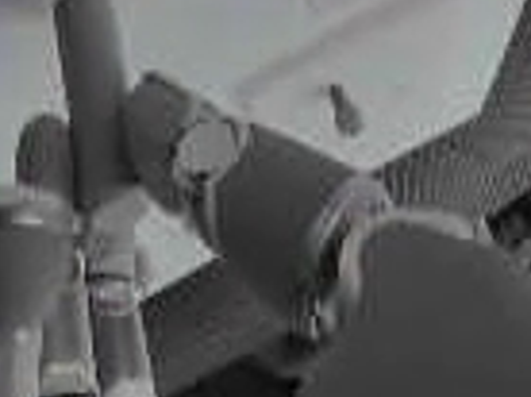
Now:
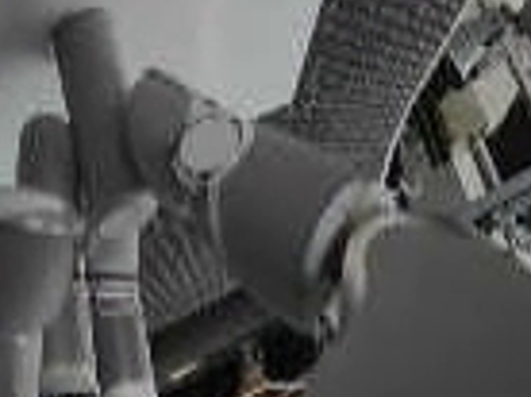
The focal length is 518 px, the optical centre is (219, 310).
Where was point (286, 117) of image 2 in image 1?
[476, 119]
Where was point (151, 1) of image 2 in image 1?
[425, 65]
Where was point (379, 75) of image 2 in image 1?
out of view
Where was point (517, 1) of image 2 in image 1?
out of view
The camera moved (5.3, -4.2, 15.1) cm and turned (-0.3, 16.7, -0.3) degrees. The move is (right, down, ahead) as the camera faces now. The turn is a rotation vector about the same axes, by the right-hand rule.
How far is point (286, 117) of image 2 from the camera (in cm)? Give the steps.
In image 1: (476, 119)
Lens distortion: too large to triangulate
Depth ≈ 24.7 cm
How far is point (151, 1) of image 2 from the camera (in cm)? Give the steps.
In image 1: (425, 65)
Lens distortion: too large to triangulate
Depth ≈ 13.0 cm
